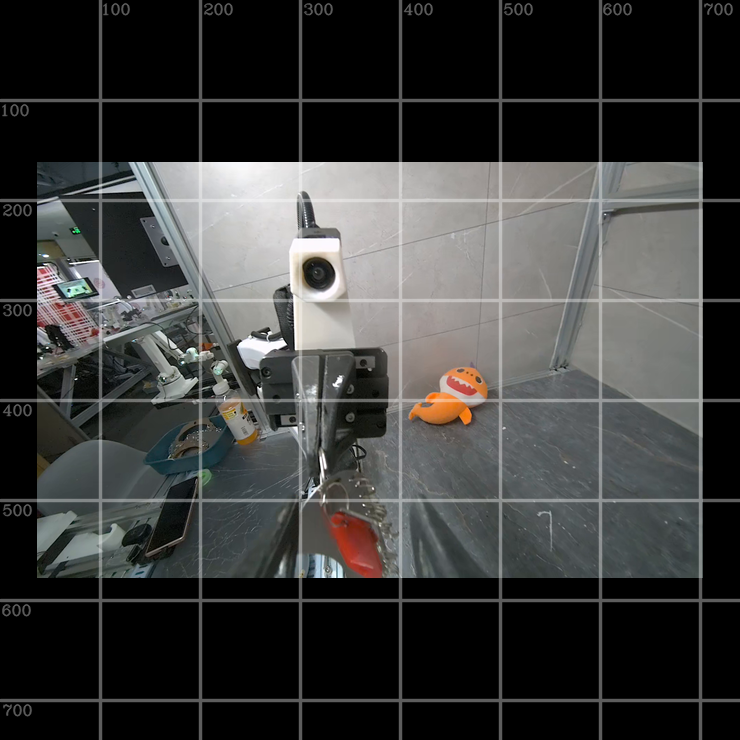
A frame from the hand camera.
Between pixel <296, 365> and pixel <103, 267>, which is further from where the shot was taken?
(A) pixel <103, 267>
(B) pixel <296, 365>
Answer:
A
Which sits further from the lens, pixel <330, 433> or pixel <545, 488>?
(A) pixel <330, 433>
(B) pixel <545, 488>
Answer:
B
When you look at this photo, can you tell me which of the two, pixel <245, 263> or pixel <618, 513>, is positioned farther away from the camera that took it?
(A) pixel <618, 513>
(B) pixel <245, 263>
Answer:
B
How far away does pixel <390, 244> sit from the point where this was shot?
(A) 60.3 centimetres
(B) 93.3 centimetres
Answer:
A
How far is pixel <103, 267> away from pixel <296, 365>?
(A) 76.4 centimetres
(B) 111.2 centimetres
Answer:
A
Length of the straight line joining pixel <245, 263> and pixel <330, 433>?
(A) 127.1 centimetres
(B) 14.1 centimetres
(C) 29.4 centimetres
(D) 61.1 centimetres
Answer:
D
